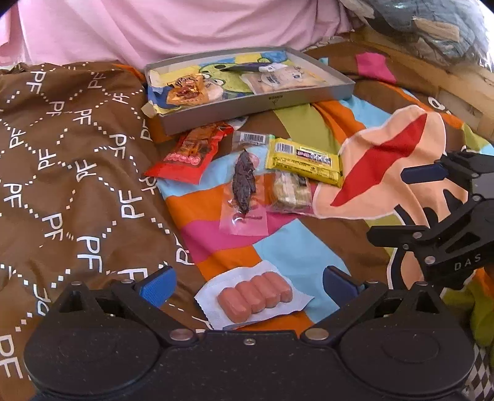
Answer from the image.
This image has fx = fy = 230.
Q1. which one is shorter in length in real life, the dark dried snack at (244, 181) or the yellow snack bar?
A1. The dark dried snack.

Q2. Which side of the image would the yellow snack bar move toward on its way to the red snack pouch, the left or the right?
A2. Left.

Q3. To reach the pink cloth at (136, 32), does the yellow snack bar need to go left or right, judging by the image?
A3. Left.

